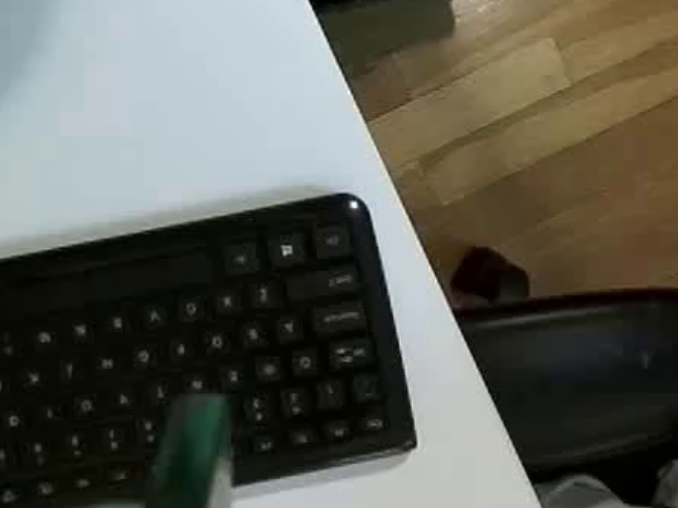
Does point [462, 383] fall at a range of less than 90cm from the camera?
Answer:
Yes.
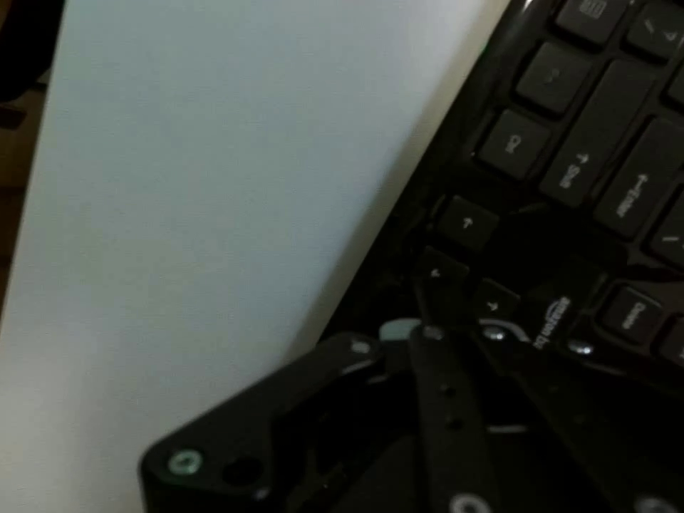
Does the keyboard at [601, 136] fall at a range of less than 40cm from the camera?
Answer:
Yes.
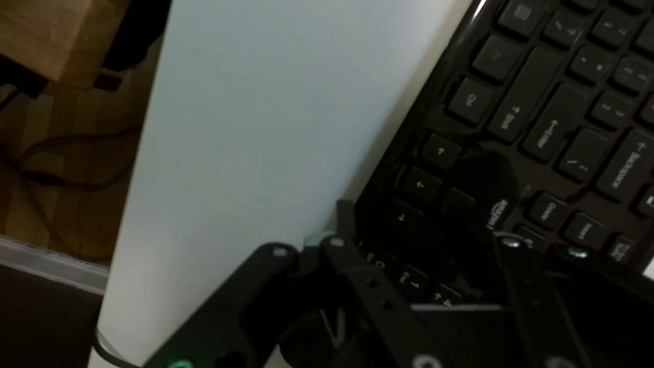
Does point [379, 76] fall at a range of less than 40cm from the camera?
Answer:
Yes.
